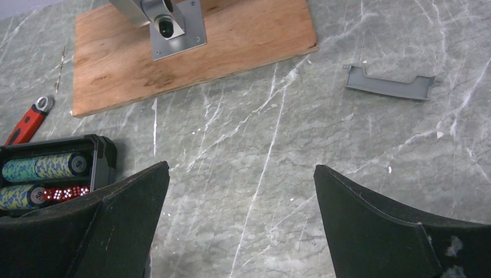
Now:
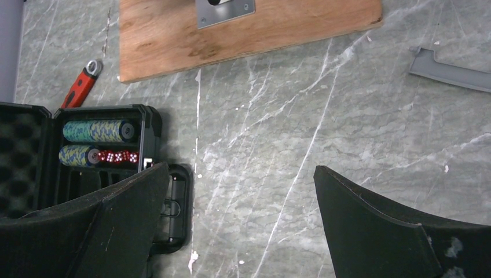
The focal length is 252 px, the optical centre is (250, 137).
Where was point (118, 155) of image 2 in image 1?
[67, 191]
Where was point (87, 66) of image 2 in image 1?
[36, 103]
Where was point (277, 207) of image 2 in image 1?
[239, 228]
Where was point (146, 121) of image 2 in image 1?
[99, 151]
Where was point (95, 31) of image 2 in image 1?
[47, 69]
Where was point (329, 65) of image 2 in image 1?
[277, 86]
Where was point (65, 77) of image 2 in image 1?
[11, 116]
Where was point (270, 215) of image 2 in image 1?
[233, 237]
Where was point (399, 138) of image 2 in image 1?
[346, 145]
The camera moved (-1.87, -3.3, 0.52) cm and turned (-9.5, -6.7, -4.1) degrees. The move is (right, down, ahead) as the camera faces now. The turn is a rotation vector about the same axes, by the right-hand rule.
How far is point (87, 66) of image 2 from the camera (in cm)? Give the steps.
Same point in image 1: (36, 103)
Lens distortion: small
Without the rotation = (36, 103) rotated by (9.5, 6.7, 4.1) degrees = (79, 50)
Disparity in y = 50 - 66 = -16 px
Pixels from centre = 50 - 137 = -87 px
Depth = (focal length · move down - pixels from centre · move ahead) / disparity = (252 · (-3.3) - (-87) · 0.52) / (-16) = (-831.6 - (-45.24)) / (-16) = -786.36 / (-16) = 49.1 cm
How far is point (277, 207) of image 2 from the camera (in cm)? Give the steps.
Same point in image 1: (239, 228)
Lens distortion: small
Without the rotation = (239, 228) rotated by (9.5, 6.7, 4.1) degrees = (264, 183)
Disparity in y = 183 - 207 = -24 px
Pixels from centre = 183 - 137 = 46 px
Depth = (focal length · move down - pixels from centre · move ahead) / disparity = (252 · (-3.3) - 46 · 0.52) / (-24) = (-831.6 - 23.92) / (-24) = -855.52 / (-24) = 35.6 cm
